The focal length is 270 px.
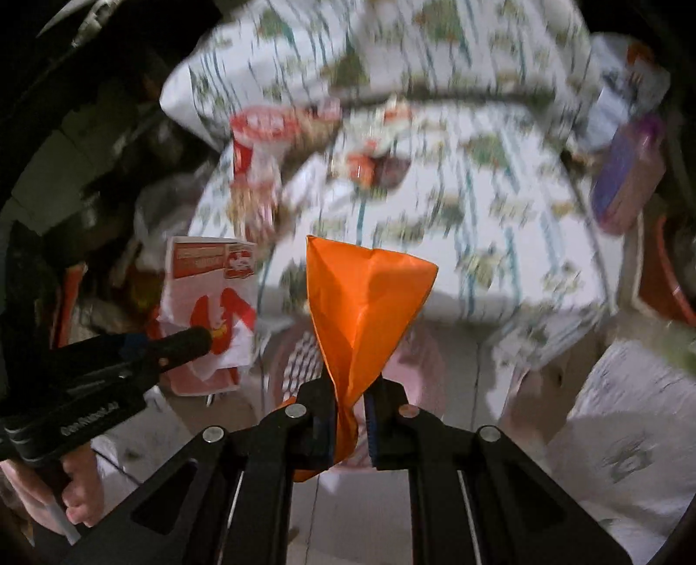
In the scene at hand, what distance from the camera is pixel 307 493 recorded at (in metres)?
0.473

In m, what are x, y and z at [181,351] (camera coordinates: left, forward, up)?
(0.094, 0.129, -0.035)

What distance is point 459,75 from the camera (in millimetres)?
256

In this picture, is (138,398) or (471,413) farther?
(471,413)

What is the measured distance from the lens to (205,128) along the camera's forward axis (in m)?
0.403

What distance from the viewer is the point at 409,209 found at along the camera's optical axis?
0.268 meters

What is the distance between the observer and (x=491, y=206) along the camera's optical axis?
0.238 m

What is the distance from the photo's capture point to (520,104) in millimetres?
282

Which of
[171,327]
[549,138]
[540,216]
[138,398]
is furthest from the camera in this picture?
[549,138]

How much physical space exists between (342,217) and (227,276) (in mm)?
159

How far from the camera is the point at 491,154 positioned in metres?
0.263

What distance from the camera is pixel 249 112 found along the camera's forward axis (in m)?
0.270

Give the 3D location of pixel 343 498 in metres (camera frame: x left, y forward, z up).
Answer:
(0.008, 0.448, -0.450)

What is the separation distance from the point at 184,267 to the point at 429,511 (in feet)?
0.572

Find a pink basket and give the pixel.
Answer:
(418,352)

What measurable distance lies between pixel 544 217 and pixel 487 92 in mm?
225

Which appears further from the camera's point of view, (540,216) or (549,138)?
(549,138)

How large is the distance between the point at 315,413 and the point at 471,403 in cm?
48.8
